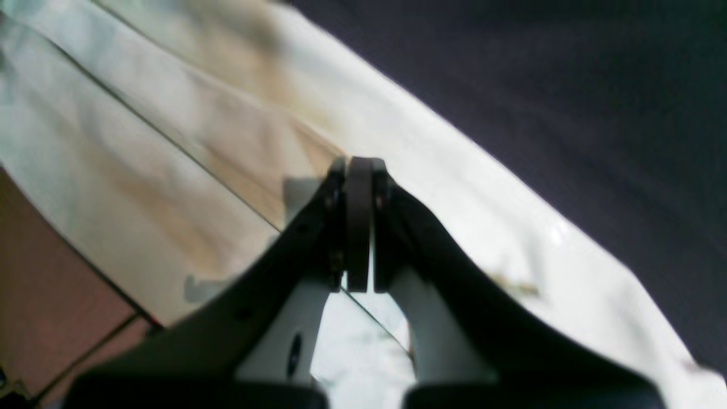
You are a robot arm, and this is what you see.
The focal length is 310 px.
Under 22 centimeters from the camera, the spot at pixel (x=406, y=97)? True or false? -> True.
Let me know the depth of the spot at pixel (x=285, y=339). -> It's 6.3 centimeters away.
How far away does the spot at pixel (x=185, y=276) sit from the point where this was shot? -> That's 20.2 centimeters.
how about the spot at pixel (x=460, y=87), is it farther than 10 centimeters from the camera
True or false? -> True.
Between the spot at pixel (x=285, y=339) and the spot at pixel (x=406, y=97), what's the distance? -> Approximately 14.5 centimeters.
does the spot at pixel (x=174, y=143) exceed 40 centimeters in distance from the camera
True or false? -> False.
